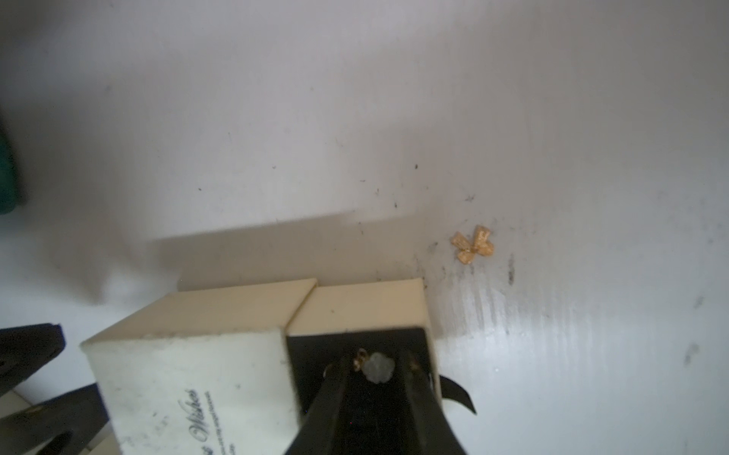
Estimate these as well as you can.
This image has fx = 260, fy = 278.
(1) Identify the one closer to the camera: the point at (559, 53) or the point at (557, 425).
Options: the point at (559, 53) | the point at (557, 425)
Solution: the point at (559, 53)
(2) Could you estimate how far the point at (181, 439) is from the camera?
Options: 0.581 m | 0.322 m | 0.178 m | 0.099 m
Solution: 0.099 m
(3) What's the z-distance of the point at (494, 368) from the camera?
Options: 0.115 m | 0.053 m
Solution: 0.115 m
